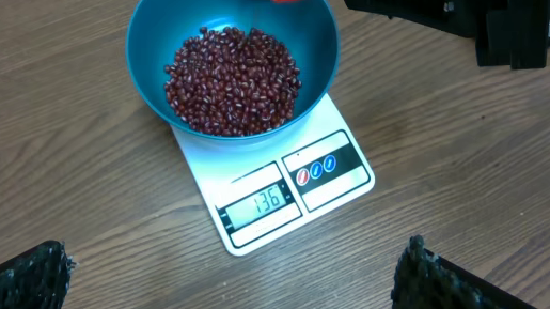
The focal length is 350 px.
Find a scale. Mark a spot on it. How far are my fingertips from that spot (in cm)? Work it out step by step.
Where the fingertips would meet: pixel (234, 261), depth: about 9.5 cm
Scale: pixel (275, 180), depth: about 32.0 cm
Ahead = object depth - fingertip depth = 32.0 - 9.5 = 22.5 cm
Right of the fingertips: about 3.5 cm
Down from the fingertips: about 0.4 cm
Straight-line distance = sqrt(ahead^2 + right^2 + down^2) = sqrt(22.5^2 + 3.5^2 + 0.4^2) = 22.8 cm
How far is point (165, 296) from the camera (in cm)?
30.6
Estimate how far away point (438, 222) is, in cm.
32.5
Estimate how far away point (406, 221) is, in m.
0.326
